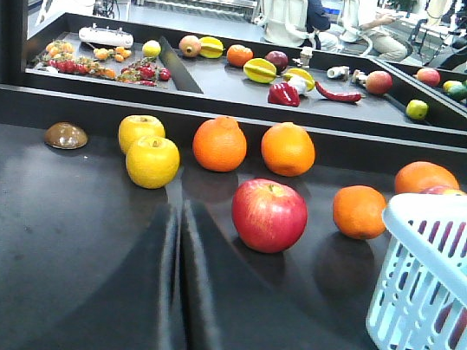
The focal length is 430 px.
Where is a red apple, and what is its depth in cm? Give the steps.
Pixel: (269, 210)
Edges: (232, 215), (307, 215)
Size in pixels = 307 − 232 = 75 px
Physical size ≈ 9.5 cm
Distance from the camera = focal length × physical size ÷ size in pixels = 430 × 9.5 ÷ 75 = 54.5 cm
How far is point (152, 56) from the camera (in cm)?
140.9
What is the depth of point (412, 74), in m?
1.653
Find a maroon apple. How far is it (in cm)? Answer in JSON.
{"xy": [429, 76], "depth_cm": 158.3}
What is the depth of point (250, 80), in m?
1.373
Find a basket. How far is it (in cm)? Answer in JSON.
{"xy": [418, 311], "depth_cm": 39.1}
